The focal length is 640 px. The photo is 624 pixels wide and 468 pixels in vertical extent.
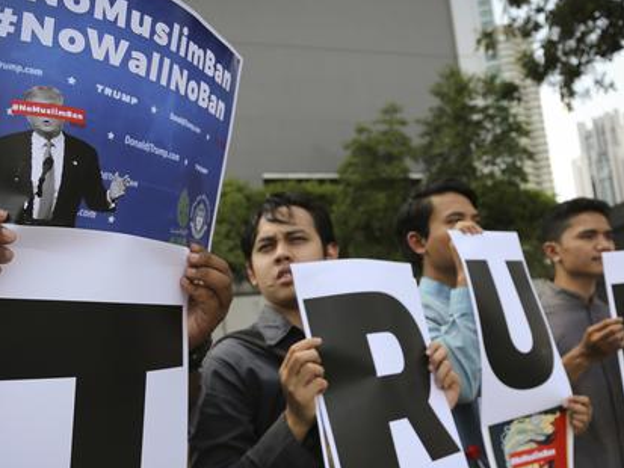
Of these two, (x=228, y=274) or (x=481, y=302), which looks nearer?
(x=228, y=274)

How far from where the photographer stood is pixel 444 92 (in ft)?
52.4

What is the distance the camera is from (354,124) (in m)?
21.2

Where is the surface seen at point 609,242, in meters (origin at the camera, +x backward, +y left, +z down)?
(-2.75, -1.30, 0.04)

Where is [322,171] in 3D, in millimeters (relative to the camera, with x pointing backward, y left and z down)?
(-21102, -359, -2050)

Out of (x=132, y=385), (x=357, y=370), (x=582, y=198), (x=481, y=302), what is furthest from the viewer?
(x=582, y=198)

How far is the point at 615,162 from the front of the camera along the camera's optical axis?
22.1 feet

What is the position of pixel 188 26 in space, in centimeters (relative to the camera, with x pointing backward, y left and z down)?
(-116, 22, -37)

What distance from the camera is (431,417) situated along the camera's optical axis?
5.42 feet

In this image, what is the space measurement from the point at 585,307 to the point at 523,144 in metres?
14.7

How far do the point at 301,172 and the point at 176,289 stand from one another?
63.6 ft

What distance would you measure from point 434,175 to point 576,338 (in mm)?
13195

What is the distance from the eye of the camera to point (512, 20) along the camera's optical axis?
32.2 feet

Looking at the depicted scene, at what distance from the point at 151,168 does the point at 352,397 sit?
2.56 ft

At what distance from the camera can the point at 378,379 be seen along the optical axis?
1606 millimetres

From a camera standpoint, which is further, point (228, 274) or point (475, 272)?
point (475, 272)

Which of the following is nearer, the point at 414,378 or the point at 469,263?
the point at 414,378

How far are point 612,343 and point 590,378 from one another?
371 mm

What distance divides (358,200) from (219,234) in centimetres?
338

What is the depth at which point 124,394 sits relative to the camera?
3.53 ft

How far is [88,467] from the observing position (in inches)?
39.8

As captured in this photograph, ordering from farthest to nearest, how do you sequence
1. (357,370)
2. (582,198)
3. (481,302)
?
(582,198)
(481,302)
(357,370)

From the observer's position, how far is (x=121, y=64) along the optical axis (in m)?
1.06
